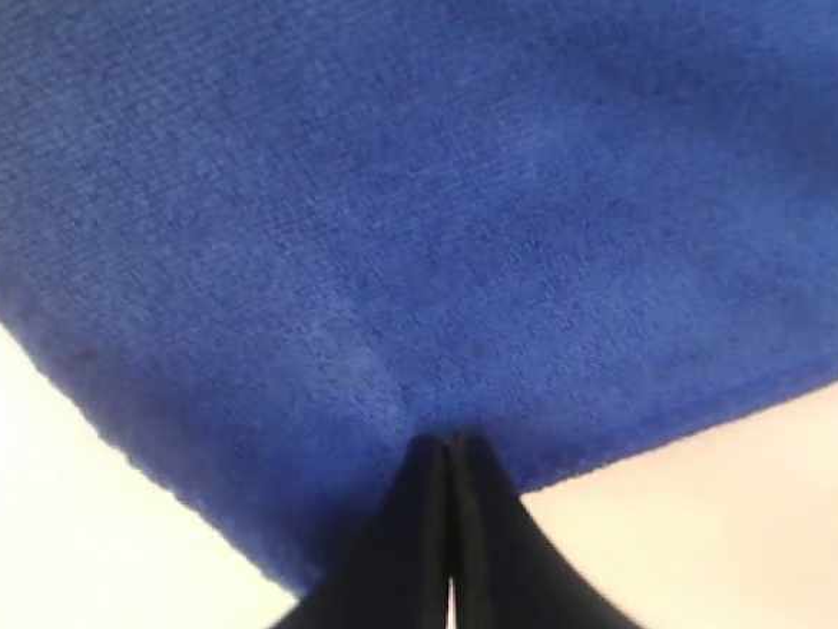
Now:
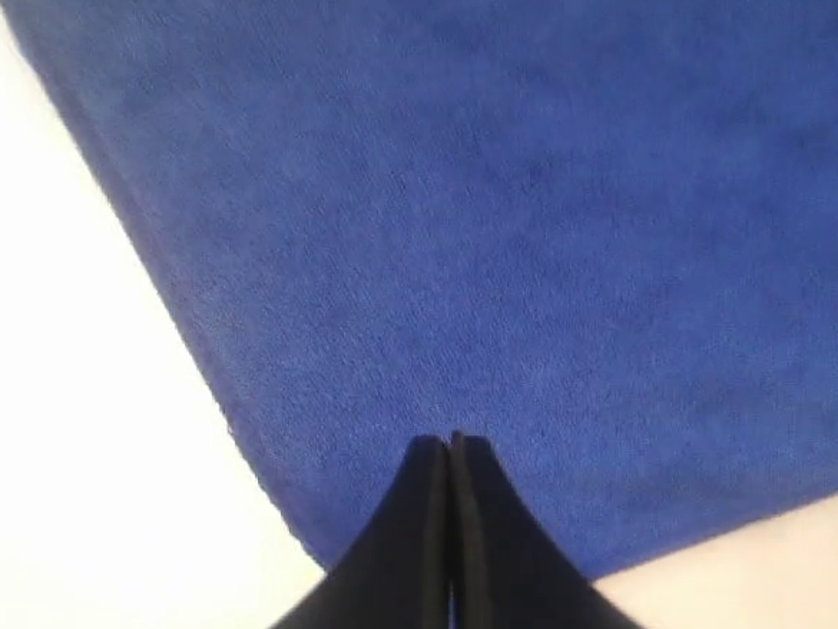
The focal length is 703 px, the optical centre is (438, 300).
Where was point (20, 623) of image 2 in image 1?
out of view
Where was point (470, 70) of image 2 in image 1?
out of view
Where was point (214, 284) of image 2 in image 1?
out of view
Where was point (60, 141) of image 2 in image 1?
out of view
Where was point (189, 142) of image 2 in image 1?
out of view
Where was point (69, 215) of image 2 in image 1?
out of view
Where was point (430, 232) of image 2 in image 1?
out of view
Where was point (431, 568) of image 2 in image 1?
on the gripper
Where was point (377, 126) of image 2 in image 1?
out of view
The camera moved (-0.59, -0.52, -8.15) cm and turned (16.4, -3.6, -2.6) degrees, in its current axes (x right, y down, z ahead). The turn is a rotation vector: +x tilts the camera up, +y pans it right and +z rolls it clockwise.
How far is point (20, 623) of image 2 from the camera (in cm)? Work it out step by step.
In image 1: out of view, so can't triangulate
Estimated depth ≈ 21.4 cm
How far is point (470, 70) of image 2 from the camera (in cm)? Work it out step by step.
In image 1: out of view, so can't triangulate
Estimated depth ≈ 17.4 cm
